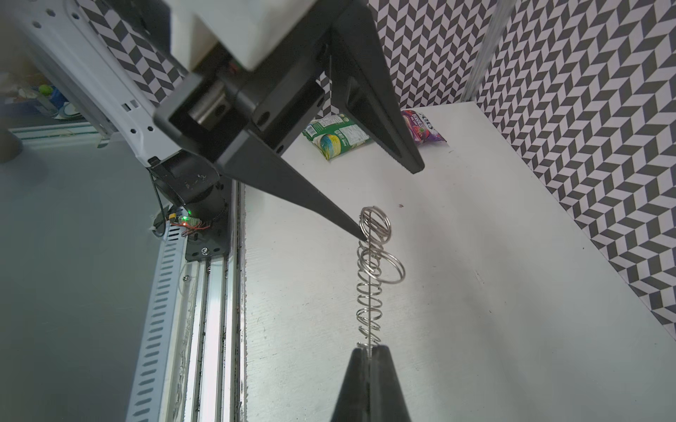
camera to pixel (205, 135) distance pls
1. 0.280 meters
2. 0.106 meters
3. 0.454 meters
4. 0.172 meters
2.
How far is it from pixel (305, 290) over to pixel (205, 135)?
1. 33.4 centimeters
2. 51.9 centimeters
1.
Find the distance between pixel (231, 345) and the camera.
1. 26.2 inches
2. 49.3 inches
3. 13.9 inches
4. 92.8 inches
3.
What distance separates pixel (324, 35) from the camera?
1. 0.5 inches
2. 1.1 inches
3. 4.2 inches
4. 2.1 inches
3.
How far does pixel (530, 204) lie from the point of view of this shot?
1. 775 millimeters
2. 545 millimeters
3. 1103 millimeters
2.
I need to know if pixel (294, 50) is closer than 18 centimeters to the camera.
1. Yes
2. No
1.
